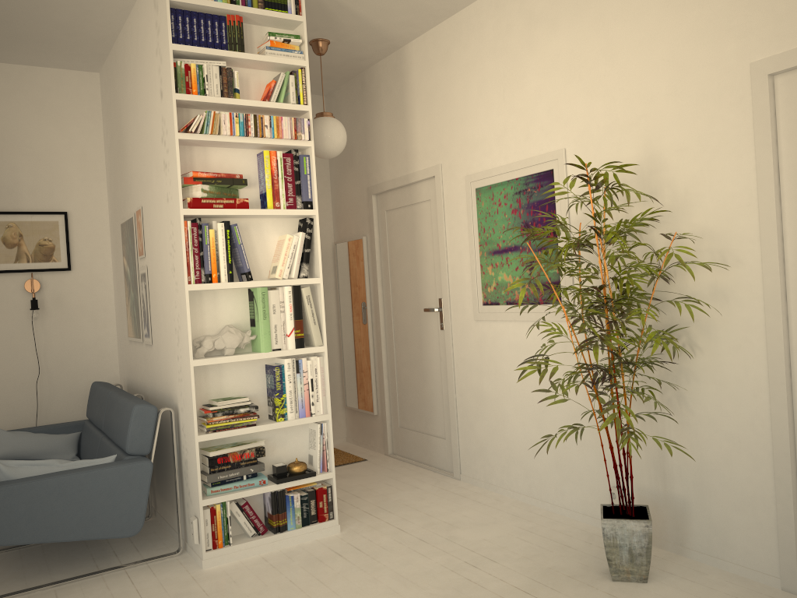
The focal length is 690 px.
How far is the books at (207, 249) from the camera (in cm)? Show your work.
Edges: (204, 223), (209, 282)
True span ≈ 29.5 cm
Apparent span = sqrt((209 - 204)^2 + (282 - 223)^2) = 59 px
Distance from the camera = focal length * true span / apparent span = 690 * 29.5 / 59 = 345.0 cm
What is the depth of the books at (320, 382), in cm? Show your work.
Edges: (317, 356), (324, 414)
True span ≈ 30.9 cm
Apparent span = sqrt((324 - 317)^2 + (414 - 356)^2) = 58 px
Distance from the camera = focal length * true span / apparent span = 690 * 30.9 / 58 = 367.6 cm
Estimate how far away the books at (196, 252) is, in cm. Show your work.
Edges: (194, 219), (198, 284)
True span ≈ 31.3 cm
Apparent span = sqrt((198 - 194)^2 + (284 - 219)^2) = 65 px
Distance from the camera = focal length * true span / apparent span = 690 * 31.3 / 65 = 332.3 cm
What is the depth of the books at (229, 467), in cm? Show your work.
Edges: (200, 469), (258, 463)
True span ≈ 29.2 cm
Apparent span = sqrt((258 - 200)^2 + (469 - 463)^2) = 58 px
Distance from the camera = focal length * true span / apparent span = 690 * 29.2 / 58 = 347.4 cm
